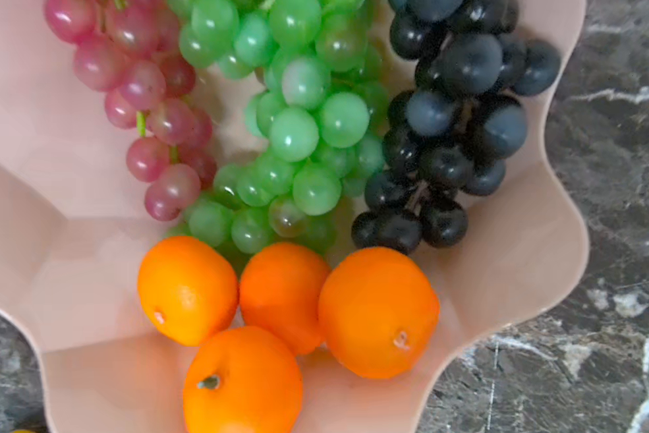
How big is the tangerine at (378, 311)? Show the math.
Actual size ≈ 4.1 cm
Endpoints: (334, 357), (420, 270)
Size in the image = √((420 − 334)² + (357 − 270)²) = 122 px
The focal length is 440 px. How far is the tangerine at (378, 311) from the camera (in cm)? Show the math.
Depth = focal length × actual size ÷ size in the image = 440 × 4.1 ÷ 122 = 14.8 cm
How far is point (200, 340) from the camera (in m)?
0.176
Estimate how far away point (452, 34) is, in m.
0.154
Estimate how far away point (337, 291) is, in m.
0.160
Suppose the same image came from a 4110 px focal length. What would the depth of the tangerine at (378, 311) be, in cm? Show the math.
Depth = focal length × actual size ÷ size in the image = 4110 × 4.1 ÷ 122 = 138.1 cm
